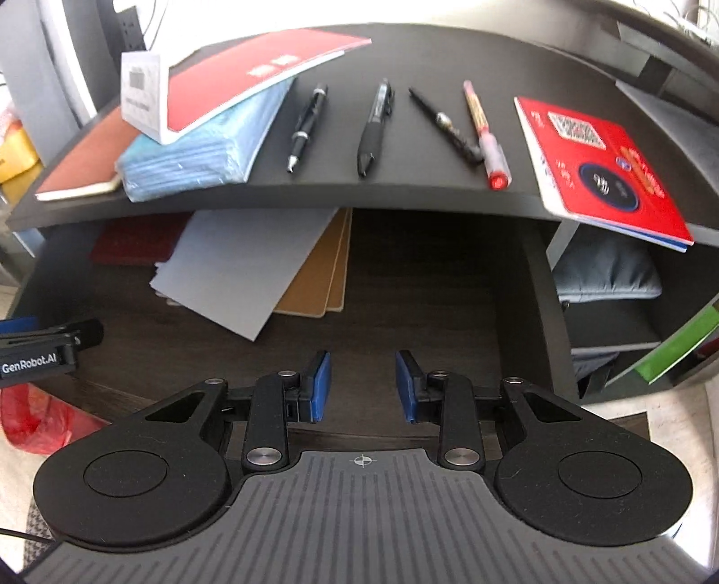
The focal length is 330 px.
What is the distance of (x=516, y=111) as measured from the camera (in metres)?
0.232

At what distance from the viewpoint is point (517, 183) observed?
178 millimetres

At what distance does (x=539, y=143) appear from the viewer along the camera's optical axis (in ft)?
0.664

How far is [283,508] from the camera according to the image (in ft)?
0.147

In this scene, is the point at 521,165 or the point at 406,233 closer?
the point at 521,165

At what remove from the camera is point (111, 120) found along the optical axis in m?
0.278

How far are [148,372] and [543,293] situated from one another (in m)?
0.335

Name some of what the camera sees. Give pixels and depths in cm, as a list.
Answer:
- pens (372, 125): 20.2 cm
- open drawer (404, 292): 30.3 cm
- desktop (404, 188): 18.0 cm

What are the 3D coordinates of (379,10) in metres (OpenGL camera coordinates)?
(0.018, 0.456, -0.405)

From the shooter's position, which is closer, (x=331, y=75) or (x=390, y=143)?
(x=390, y=143)

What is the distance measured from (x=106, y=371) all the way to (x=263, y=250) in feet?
0.696

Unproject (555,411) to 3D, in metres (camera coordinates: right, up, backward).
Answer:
(0.050, -0.032, -0.075)

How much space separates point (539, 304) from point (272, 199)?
17.9 cm

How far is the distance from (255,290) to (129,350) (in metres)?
0.150

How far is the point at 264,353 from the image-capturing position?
10.64 inches

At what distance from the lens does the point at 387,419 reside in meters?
0.242

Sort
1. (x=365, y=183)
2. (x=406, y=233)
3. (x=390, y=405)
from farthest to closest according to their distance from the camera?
(x=406, y=233) → (x=390, y=405) → (x=365, y=183)

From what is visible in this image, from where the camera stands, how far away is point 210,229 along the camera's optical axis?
1.119 feet
